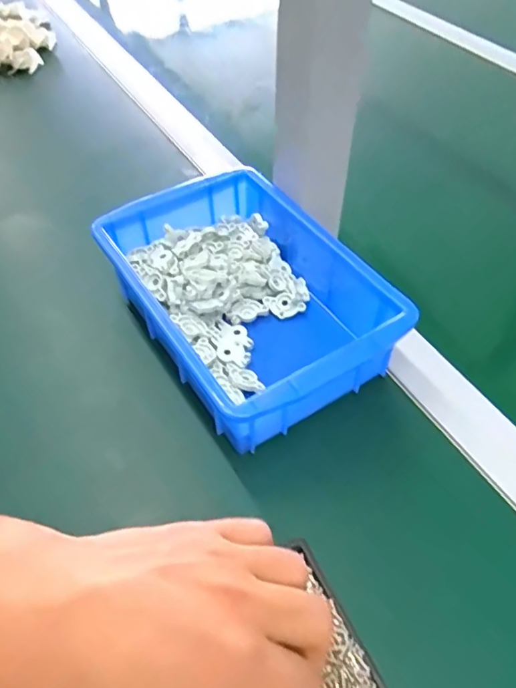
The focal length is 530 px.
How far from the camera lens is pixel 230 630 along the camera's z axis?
0.17 metres

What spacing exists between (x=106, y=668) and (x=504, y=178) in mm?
708

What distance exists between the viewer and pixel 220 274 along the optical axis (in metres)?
0.38

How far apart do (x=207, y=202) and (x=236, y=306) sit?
8.9cm

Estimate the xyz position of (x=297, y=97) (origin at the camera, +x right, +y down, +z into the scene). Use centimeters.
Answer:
(2.4, -15.3, 32.8)

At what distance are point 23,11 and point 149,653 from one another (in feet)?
2.73

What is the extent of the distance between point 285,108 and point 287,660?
12.01 inches

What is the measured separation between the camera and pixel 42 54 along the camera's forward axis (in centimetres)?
68.7

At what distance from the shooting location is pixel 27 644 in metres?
0.16

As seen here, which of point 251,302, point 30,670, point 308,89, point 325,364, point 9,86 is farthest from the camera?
point 9,86

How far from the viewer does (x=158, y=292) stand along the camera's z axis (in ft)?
1.19

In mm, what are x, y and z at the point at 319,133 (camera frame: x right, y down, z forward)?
(40, -137, 345)

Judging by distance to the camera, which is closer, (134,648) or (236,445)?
(134,648)

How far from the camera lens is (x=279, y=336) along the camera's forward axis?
0.38m

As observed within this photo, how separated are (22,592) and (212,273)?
0.818 ft

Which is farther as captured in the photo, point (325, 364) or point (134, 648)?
point (325, 364)

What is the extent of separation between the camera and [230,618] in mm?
177

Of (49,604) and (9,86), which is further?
(9,86)

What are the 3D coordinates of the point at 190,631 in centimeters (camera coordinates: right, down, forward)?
(-2.2, 9.2, 17.0)

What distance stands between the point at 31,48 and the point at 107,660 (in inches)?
28.48

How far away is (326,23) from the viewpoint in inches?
11.71

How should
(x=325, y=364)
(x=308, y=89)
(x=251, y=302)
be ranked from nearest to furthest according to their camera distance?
(x=325, y=364), (x=308, y=89), (x=251, y=302)

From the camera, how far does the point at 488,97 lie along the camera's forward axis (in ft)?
2.06
